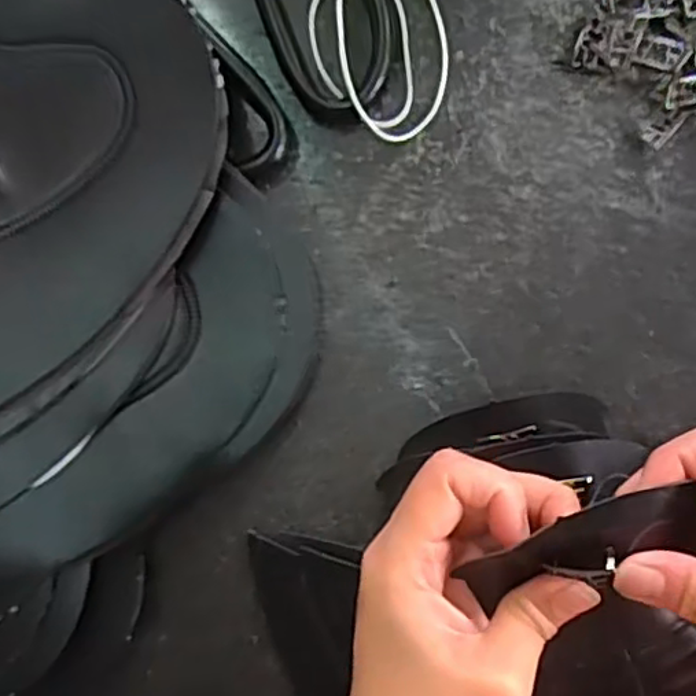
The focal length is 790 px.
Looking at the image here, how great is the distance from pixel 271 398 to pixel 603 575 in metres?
0.16

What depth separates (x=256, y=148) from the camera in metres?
0.34

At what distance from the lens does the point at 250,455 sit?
33.4cm

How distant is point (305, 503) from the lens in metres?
0.34

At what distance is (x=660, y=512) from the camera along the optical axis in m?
0.24

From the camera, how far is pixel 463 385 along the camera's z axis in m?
0.33

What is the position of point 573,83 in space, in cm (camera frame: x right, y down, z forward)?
(9.3, -10.2, 32.9)

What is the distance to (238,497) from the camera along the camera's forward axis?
1.105 feet

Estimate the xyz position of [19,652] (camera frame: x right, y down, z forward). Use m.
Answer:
(-0.124, 0.120, 0.306)

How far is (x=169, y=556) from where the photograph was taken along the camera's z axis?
1.115ft

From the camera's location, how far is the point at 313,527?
33.3 centimetres

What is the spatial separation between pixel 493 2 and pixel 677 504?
213mm

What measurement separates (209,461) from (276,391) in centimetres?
4.0

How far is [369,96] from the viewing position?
33.8 centimetres

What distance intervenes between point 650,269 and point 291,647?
220mm

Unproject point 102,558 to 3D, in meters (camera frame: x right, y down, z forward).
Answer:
(-0.095, 0.087, 0.319)
